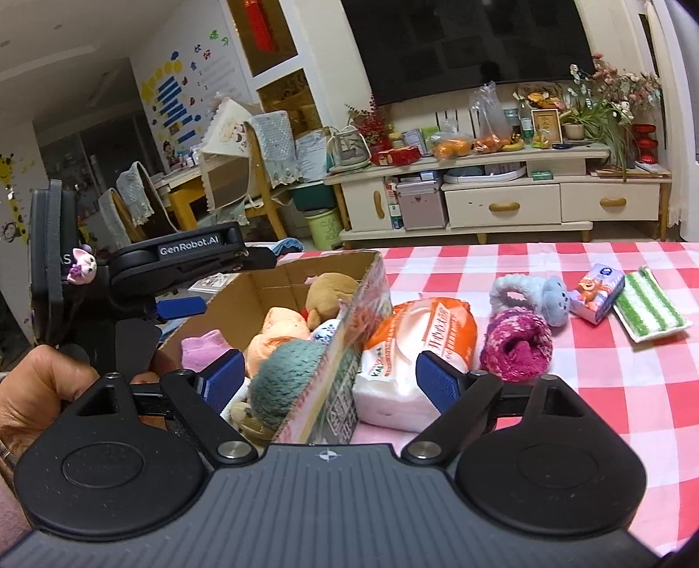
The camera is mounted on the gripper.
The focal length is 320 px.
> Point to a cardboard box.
[349, 332]
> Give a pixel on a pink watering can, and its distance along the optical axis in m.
I don't see a pink watering can.
